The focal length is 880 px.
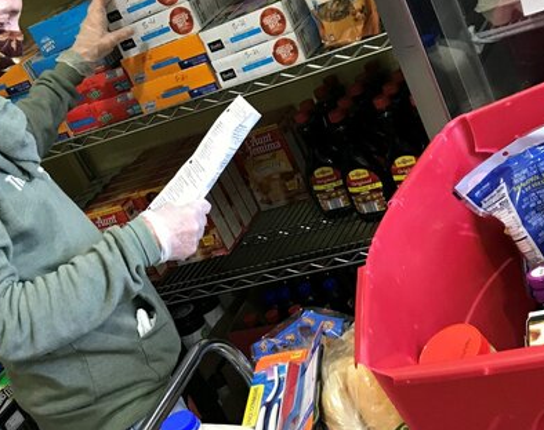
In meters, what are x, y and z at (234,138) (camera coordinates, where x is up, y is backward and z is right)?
(0.14, -1.59, -0.07)

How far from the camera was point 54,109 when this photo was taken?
203 centimetres

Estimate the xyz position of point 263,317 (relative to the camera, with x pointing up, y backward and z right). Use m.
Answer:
(-0.30, -2.55, -0.02)

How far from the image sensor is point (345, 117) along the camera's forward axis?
2079mm

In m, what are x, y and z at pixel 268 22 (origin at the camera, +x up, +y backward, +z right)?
(0.41, -1.93, -0.01)

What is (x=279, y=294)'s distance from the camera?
2.44 m

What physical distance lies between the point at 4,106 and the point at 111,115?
65 cm

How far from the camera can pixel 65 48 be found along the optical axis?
7.10ft

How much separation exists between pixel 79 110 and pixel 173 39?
0.37 m

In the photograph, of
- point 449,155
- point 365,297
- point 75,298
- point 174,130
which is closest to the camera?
point 365,297

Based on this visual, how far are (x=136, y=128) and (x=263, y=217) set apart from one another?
458mm

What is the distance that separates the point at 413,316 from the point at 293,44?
3.49 ft

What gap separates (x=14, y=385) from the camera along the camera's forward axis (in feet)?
5.83

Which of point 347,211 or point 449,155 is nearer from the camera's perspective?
point 449,155

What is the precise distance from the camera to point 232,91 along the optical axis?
203 cm

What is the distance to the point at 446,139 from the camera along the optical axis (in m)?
1.17

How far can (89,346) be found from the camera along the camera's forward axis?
1.69 meters

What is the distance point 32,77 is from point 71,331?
0.90 metres

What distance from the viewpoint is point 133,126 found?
2202 mm

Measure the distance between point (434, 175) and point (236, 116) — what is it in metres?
0.54

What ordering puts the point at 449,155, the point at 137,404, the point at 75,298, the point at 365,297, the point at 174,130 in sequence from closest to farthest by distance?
the point at 365,297 < the point at 449,155 < the point at 75,298 < the point at 137,404 < the point at 174,130

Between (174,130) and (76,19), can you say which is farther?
(174,130)

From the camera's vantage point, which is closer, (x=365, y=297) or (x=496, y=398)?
(x=496, y=398)
